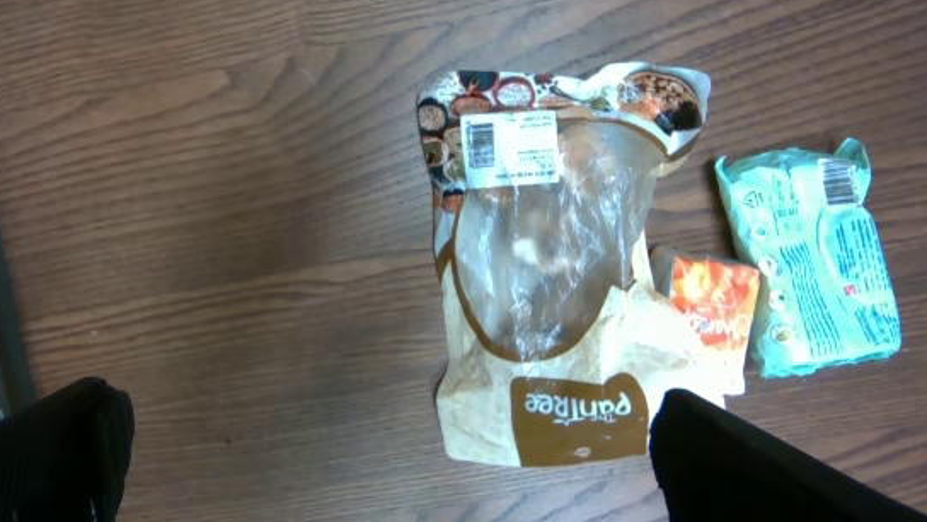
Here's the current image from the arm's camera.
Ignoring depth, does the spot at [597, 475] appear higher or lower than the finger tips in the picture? Lower.
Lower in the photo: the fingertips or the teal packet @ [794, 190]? The fingertips.
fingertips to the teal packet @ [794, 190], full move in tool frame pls 22.2 cm to the right, 4.6 cm down, 20.3 cm forward.
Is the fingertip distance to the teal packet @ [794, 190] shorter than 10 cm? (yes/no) No.
